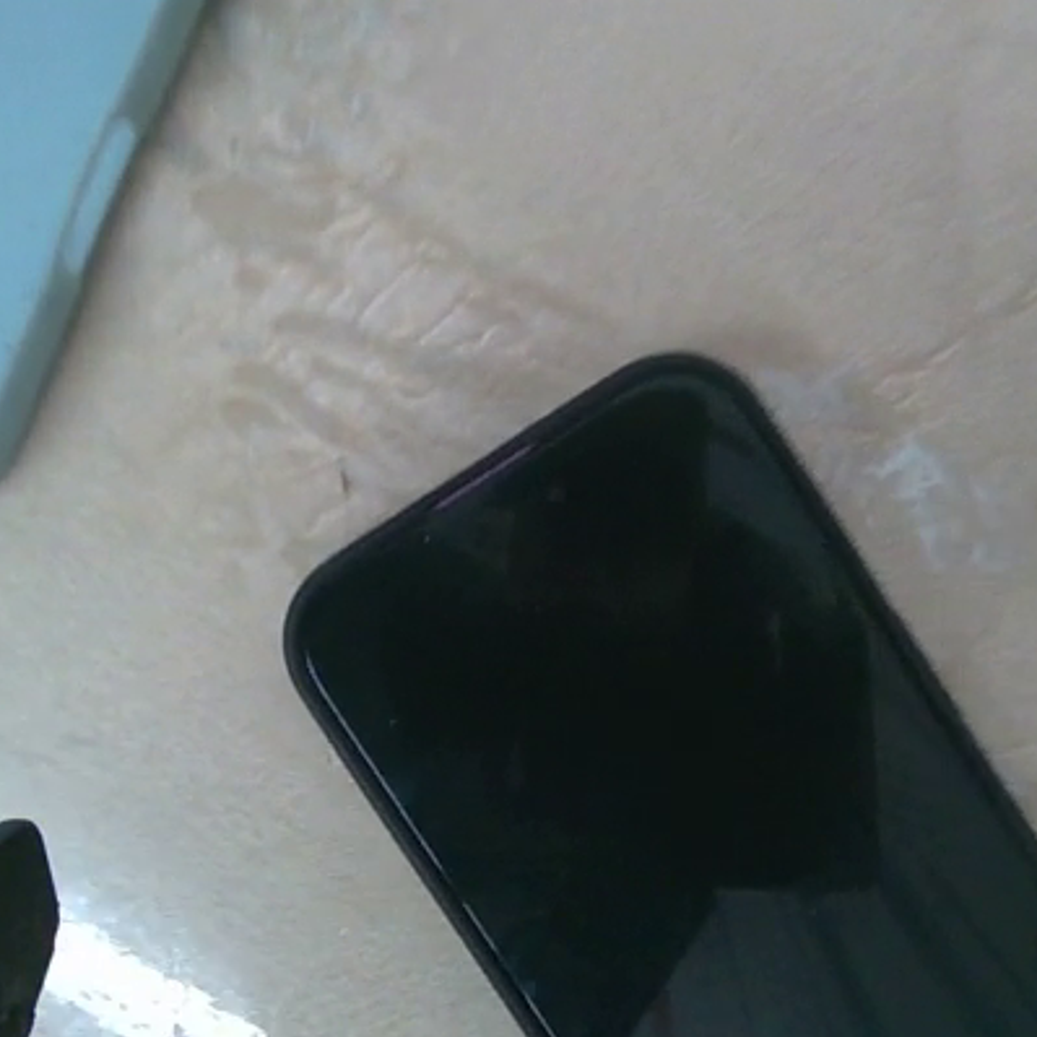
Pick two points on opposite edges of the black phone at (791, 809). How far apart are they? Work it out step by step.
Physical size ~ 7.4 cm
Opposite edges: (503, 998), (951, 706)
Apparent size = sqrt((951 - 503)**2 + (998 - 706)**2) = 535 px
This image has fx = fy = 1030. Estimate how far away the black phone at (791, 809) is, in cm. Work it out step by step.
Distance from the camera = focal length * physical size / apparent size = 1030 * 7.4 / 535 = 14.2 cm
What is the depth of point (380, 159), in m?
0.147
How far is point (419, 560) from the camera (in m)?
0.141
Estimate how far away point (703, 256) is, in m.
0.146
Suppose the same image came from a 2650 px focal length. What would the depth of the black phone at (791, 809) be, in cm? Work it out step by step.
Distance from the camera = focal length * physical size / apparent size = 2650 * 7.4 / 535 = 36.7 cm
